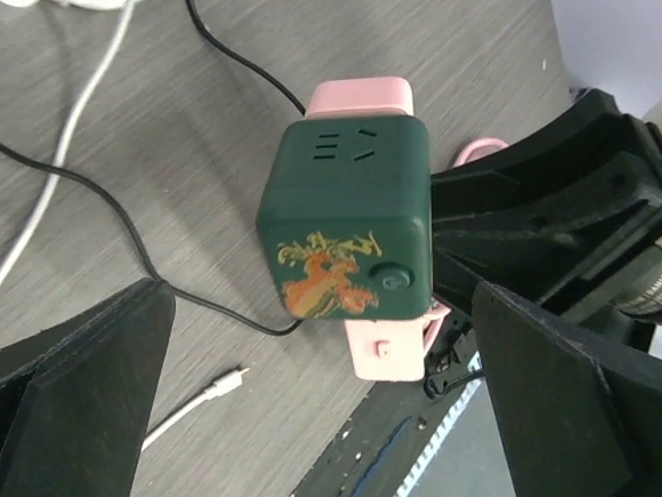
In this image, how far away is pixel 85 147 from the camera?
25.0 cm

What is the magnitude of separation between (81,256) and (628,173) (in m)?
0.244

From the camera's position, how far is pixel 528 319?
11.0 centimetres

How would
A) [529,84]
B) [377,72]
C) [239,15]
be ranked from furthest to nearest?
1. [529,84]
2. [377,72]
3. [239,15]

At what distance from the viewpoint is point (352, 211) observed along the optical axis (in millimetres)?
160

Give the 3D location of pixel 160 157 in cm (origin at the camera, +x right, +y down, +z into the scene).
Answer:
(-9.1, -4.8, 27.7)

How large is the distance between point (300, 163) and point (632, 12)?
1.711ft

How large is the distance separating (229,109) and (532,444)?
0.247 meters

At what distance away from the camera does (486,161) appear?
250 millimetres

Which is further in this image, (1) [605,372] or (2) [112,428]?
(2) [112,428]

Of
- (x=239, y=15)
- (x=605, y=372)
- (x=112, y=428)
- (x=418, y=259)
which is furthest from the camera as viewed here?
(x=239, y=15)

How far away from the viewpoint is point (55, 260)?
0.250 metres

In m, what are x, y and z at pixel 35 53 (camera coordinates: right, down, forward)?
(-0.133, -0.087, 0.229)

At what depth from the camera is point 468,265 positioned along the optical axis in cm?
23.9

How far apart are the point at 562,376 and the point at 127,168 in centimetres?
23.4

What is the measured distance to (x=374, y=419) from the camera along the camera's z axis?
1.428 feet

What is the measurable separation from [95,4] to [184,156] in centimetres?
8.5

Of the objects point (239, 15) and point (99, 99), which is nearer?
point (99, 99)

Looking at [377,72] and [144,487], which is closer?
[144,487]

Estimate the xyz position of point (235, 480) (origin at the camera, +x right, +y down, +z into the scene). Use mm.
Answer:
(-63, 151, 347)

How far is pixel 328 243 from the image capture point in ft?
0.547

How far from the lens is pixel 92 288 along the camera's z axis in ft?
0.868

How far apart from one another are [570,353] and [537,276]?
0.147 meters
